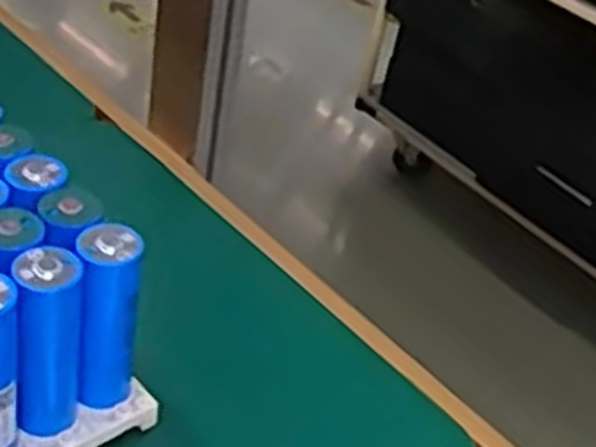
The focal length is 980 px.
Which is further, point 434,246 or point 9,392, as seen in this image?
point 434,246

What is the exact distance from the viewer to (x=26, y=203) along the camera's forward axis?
1.963ft

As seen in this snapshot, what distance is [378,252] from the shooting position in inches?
104.14

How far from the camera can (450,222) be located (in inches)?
97.40

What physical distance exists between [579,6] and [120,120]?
128.1 centimetres

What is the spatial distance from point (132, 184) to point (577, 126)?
1470 mm

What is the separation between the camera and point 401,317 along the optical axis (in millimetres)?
2603

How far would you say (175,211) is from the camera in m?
0.983

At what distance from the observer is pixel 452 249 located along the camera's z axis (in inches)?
97.80

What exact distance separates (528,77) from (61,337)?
186.3cm

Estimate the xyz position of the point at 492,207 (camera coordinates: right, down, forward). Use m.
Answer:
(0.454, -0.038, 2.367)

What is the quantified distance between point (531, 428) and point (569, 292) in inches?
12.89

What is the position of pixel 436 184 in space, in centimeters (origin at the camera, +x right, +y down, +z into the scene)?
(33.8, -9.7, 247.9)

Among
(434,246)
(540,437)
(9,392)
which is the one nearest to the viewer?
(9,392)

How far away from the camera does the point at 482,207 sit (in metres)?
2.399

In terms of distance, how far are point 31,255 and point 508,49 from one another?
6.192 feet

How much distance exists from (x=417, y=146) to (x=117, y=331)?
1.941m

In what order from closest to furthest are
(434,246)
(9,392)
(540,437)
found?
(9,392), (540,437), (434,246)

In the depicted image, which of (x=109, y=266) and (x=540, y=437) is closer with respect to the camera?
(x=109, y=266)

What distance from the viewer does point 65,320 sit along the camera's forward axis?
559 mm

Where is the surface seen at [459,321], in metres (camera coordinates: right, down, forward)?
(0.396, 0.245, 2.494)

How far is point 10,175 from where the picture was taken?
0.613 meters
